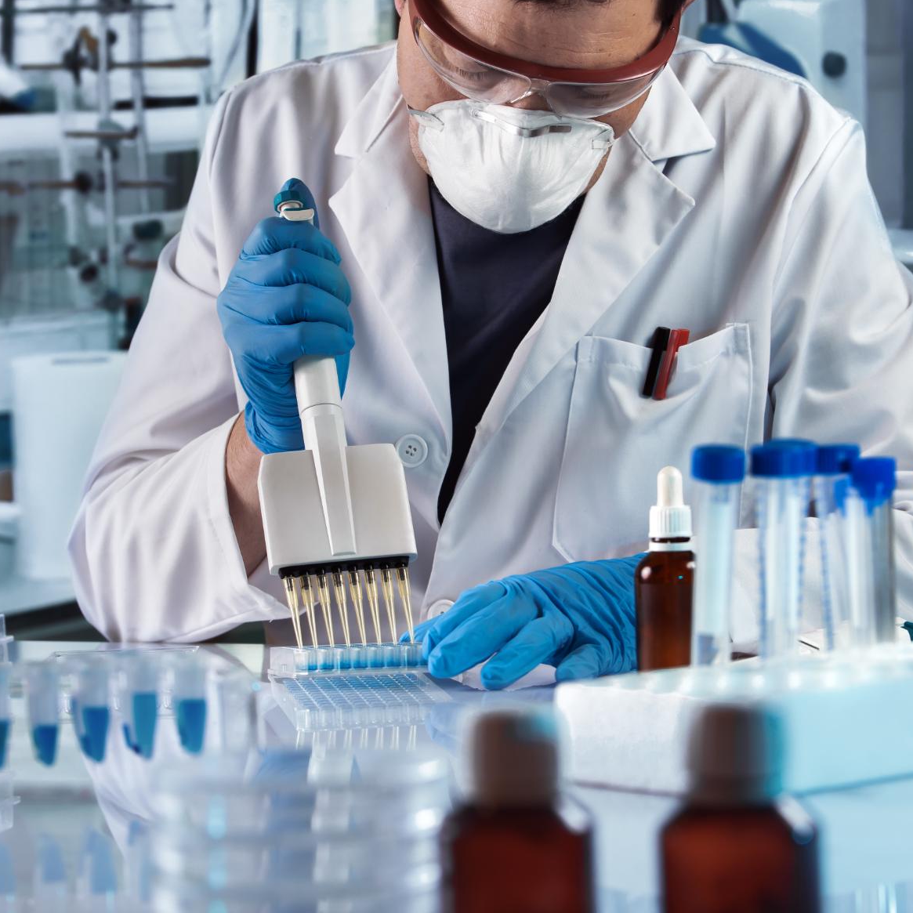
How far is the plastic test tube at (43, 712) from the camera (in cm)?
154.6
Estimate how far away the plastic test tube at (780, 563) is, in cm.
156.4
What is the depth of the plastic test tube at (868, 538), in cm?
159.1
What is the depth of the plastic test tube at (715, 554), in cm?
155.3
